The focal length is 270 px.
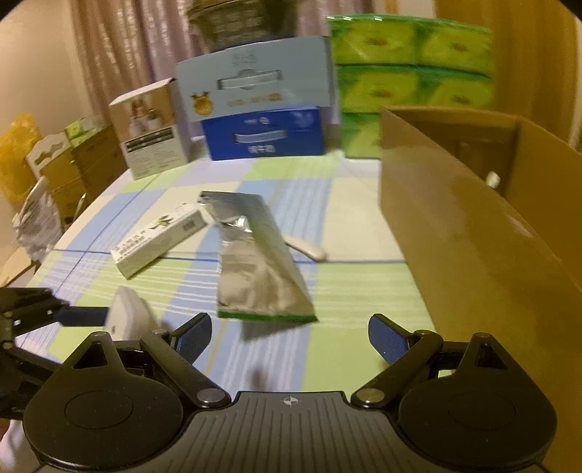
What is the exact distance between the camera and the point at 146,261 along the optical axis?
295 mm

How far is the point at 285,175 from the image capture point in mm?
412

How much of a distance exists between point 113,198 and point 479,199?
581 millimetres

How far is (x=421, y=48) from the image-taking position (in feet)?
0.913

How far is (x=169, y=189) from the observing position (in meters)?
0.440

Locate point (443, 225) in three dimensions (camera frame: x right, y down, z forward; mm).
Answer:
(101, -18, 158)

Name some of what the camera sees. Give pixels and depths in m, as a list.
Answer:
- silver foil pouch (254, 262): 0.217 m
- cardboard box (473, 233): 0.123 m
- small white carton (156, 243): 0.298 m
- night light (128, 316): 0.148 m

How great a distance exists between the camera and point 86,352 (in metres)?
0.063

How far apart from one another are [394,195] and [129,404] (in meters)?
0.263

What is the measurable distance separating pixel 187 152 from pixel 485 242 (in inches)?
21.64

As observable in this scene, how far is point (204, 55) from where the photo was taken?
1.166 feet

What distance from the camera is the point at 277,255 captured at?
23.8 centimetres

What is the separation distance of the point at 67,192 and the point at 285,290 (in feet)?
3.967

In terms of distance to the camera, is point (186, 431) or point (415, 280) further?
point (415, 280)

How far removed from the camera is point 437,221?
16.7 centimetres

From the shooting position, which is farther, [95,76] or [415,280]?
[95,76]

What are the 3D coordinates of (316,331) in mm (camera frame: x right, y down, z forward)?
(21, 63, 210)
